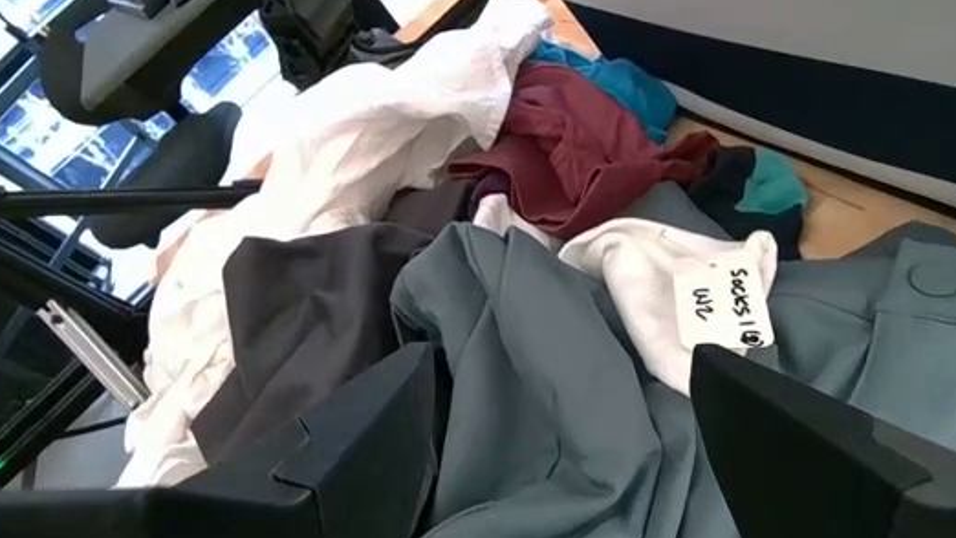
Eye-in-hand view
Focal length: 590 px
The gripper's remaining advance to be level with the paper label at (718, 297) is 4.9 inches.
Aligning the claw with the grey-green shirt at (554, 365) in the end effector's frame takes 0.2 inches to the right and 2.5 inches down.
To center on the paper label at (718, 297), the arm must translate right.
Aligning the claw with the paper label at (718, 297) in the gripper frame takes 2.9 inches to the right and 1.6 inches down.
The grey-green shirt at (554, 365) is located 5.0 inches from the end effector's fingertips.
